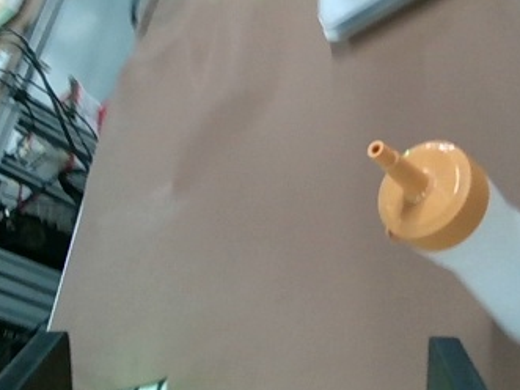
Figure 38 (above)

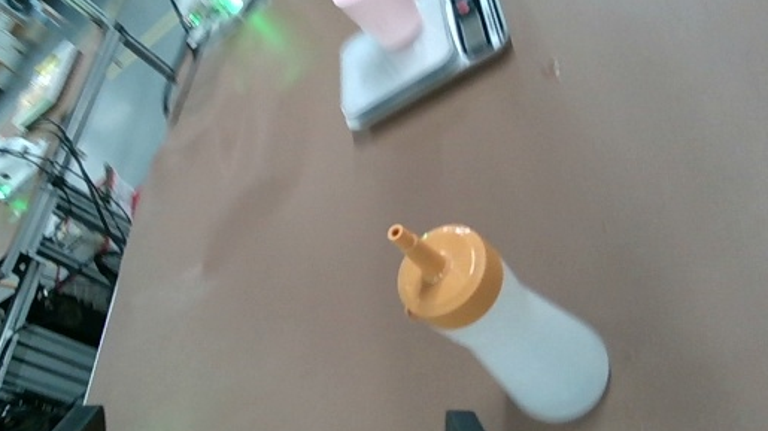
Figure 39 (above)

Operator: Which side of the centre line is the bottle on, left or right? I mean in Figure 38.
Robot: right
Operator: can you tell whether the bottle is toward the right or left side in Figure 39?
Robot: right
